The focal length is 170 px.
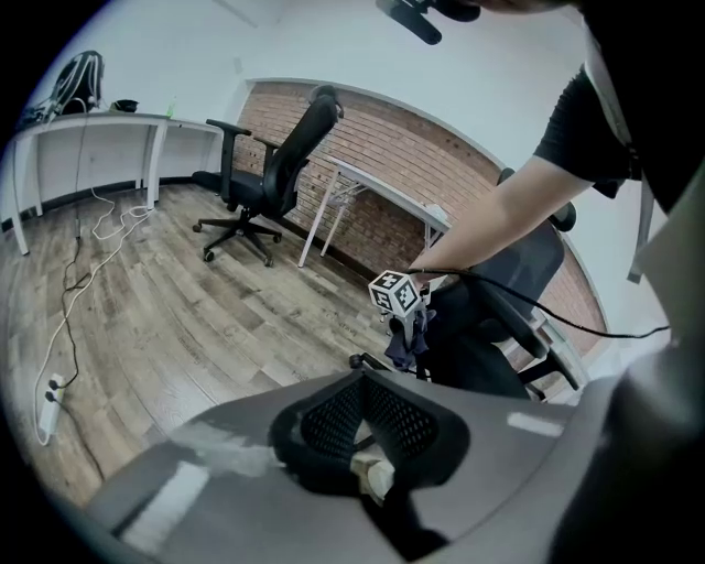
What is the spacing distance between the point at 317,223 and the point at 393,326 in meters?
0.85

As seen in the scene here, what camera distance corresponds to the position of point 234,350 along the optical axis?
1.772 feet

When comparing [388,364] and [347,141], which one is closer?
[388,364]

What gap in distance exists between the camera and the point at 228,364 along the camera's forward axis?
493 mm

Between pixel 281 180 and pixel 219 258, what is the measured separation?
0.59m

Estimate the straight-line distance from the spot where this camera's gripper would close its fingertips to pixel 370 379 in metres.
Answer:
0.01

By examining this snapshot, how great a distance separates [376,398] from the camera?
0.299ft

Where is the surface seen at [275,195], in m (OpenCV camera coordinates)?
(-0.425, -0.494, 0.734)

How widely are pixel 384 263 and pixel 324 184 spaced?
2.957ft

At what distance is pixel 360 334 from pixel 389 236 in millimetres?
863

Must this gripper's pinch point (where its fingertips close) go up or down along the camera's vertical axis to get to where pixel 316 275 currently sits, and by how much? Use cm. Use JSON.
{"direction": "up", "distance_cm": 16.5}

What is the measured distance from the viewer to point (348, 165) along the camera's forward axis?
70.8cm

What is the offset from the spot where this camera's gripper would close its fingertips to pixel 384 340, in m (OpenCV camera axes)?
(0.162, 0.266, 0.919)

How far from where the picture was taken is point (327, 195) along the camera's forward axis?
0.90 metres

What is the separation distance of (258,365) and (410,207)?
3.251 ft

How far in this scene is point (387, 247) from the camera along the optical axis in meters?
1.40

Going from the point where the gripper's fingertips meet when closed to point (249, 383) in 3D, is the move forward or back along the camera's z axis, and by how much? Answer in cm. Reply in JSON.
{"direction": "forward", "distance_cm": 37.8}

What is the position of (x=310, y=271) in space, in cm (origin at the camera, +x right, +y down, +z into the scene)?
(-36.0, -14.6, 120.2)

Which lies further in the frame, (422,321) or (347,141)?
(347,141)

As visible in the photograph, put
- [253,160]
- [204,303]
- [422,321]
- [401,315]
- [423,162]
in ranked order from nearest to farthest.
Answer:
1. [401,315]
2. [422,321]
3. [204,303]
4. [423,162]
5. [253,160]

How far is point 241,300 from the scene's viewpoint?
0.72 meters

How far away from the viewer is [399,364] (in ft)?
1.39

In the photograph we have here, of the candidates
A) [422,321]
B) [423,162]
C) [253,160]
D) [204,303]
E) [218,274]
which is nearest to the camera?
[422,321]

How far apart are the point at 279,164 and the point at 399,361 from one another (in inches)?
38.60

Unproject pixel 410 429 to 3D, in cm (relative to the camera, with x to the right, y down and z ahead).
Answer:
(2.5, 6.7, 6.4)

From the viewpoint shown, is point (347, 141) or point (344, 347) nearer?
point (344, 347)

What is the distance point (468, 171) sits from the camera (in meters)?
0.96
